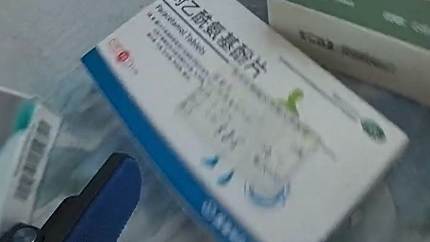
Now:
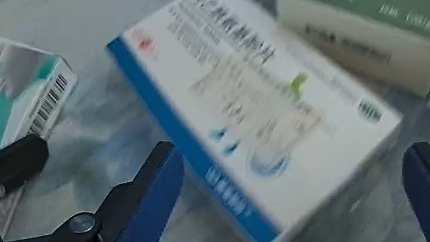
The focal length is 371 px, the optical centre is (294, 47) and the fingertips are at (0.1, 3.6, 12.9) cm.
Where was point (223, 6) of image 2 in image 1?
[207, 9]
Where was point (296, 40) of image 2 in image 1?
[289, 49]
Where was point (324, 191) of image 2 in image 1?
[329, 220]
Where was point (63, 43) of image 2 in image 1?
[42, 51]
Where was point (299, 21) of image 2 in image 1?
[292, 26]
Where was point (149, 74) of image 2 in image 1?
[130, 92]
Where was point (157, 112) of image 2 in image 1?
[142, 138]
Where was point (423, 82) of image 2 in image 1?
[426, 90]
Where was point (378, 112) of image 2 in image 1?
[382, 129]
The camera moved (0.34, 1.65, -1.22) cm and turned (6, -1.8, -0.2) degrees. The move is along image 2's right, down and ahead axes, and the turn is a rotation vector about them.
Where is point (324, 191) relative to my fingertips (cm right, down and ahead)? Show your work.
Match in image 1: (329, 220)
Lens distortion: large, but it has little effect on this depth
With the camera's turn undone = (329, 220) rotated by (-6, 1.8, 0.2) degrees = (342, 271)
Shift in y = 271 - 191 = 80 px
Pixels from centre = 271 - 47 = 224 px
Depth = (focal length * move down - pixels from centre * move ahead) / shift = (371 * 1.65 - 224 * (-1.22)) / 80 = (612.15 - (-273.28)) / 80 = 885.43 / 80 = 11.1 cm
Right of the camera ~ 0.9 cm
Down from the camera ~ 4.5 cm
Offset = (right, down, depth) - fingertips = (0.9, 4.5, 11.1) - (0.1, 3.6, 12.9) = (0.8, 0.9, -1.8) cm
Is that point where the fingertips would close? yes
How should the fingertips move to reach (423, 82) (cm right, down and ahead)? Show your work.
Match in image 1: (426, 90)
Lens distortion: small
With the camera's turn undone = (426, 90) rotated by (-6, 1.8, 0.2) degrees = (442, 131)
Shift in y = 131 - 82 = 49 px
Pixels from centre = 131 - 47 = 84 px
Depth = (focal length * move down - pixels from centre * move ahead) / shift = (371 * 1.65 - 84 * (-1.22)) / 49 = (612.15 - (-102.48)) / 49 = 714.63 / 49 = 14.6 cm
Right of the camera ~ 5.3 cm
Down from the camera ~ 1.5 cm
Offset = (right, down, depth) - fingertips = (5.3, 1.5, 14.6) - (0.1, 3.6, 12.9) = (5.2, -2.1, 1.7) cm
Is that point where the fingertips would close? no
